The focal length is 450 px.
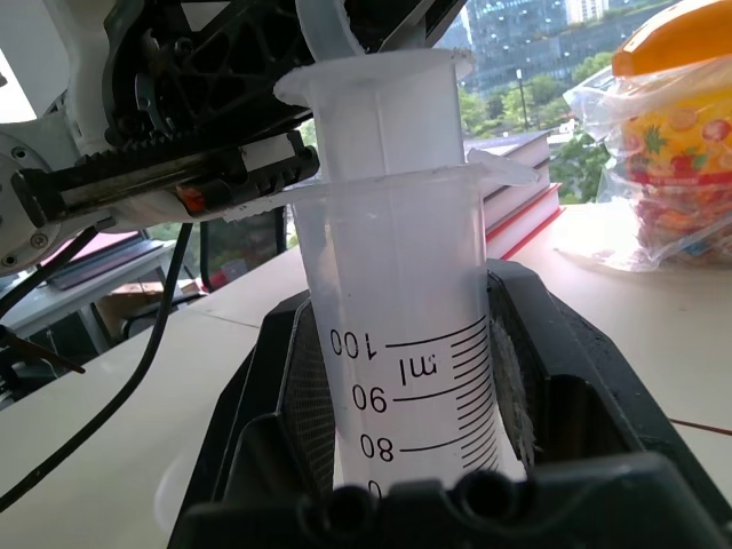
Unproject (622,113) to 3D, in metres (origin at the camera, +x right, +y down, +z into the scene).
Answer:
(0.218, -0.133, 0.373)

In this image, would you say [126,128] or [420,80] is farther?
[126,128]

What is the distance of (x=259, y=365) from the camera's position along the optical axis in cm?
7.3

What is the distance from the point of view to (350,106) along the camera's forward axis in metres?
0.074

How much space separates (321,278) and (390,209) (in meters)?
0.017

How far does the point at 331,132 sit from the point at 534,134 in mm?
600

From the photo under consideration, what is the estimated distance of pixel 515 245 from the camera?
0.550 metres

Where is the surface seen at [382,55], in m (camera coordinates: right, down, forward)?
(0.004, -0.034, 0.070)

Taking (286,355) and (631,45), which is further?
(631,45)

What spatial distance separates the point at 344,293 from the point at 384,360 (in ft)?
0.045

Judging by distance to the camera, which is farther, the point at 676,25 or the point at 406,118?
the point at 676,25

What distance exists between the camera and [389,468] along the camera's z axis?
0.084 m

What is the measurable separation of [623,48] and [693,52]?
7.1cm

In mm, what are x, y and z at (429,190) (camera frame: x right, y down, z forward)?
(11, -14, 74)

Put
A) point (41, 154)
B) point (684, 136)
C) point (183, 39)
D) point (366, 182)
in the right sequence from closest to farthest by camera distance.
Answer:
1. point (366, 182)
2. point (183, 39)
3. point (41, 154)
4. point (684, 136)

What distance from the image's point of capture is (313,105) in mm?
77

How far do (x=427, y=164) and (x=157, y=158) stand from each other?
0.227 feet

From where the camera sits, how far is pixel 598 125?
1.311ft

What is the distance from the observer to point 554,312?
71 mm

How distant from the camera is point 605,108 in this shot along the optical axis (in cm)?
38.6

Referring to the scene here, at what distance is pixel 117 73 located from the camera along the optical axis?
125mm

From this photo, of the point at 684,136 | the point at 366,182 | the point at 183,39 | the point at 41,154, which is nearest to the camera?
the point at 366,182

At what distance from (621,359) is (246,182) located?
0.336ft
